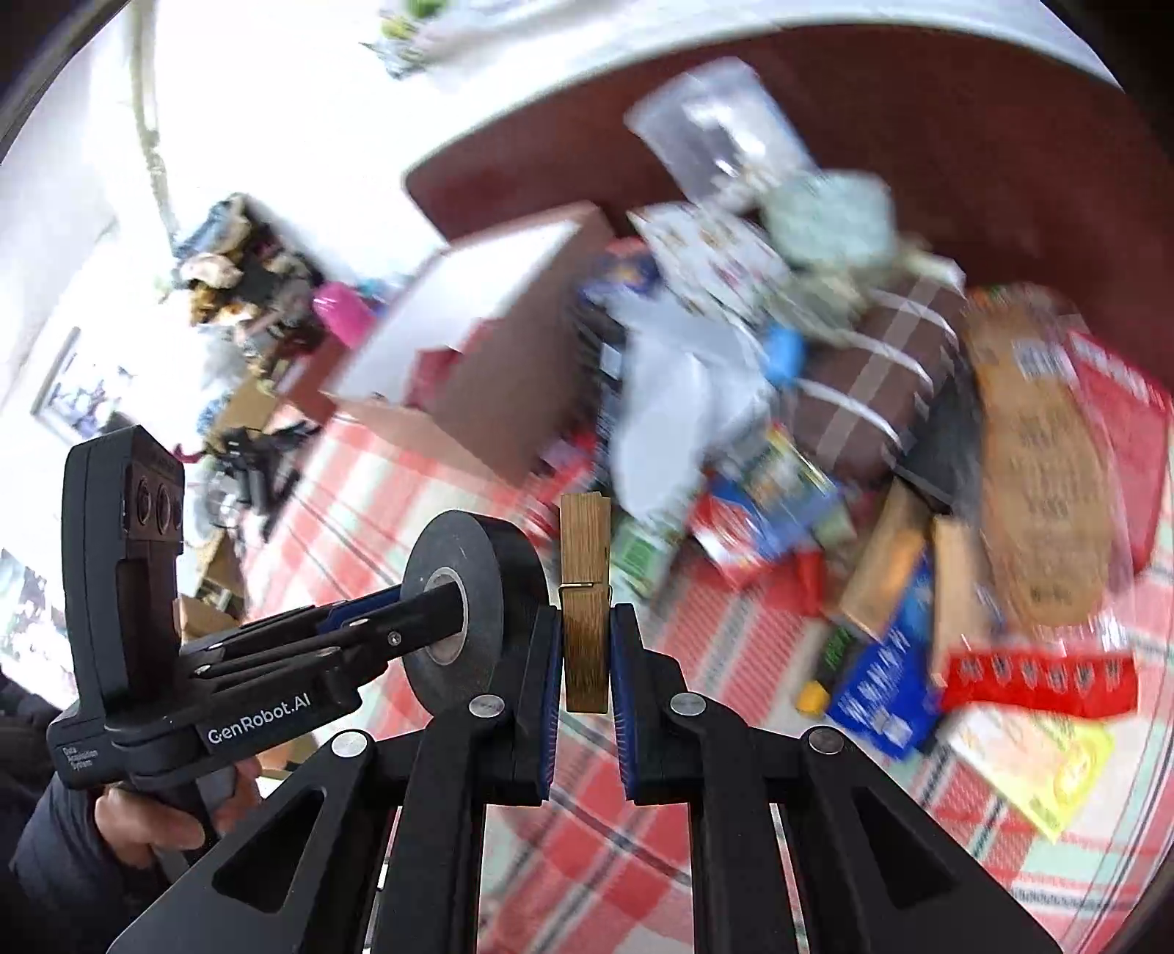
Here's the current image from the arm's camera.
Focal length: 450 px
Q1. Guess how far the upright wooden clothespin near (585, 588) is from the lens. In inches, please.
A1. 4.4 inches.

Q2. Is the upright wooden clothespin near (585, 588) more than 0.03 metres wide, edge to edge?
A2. No.

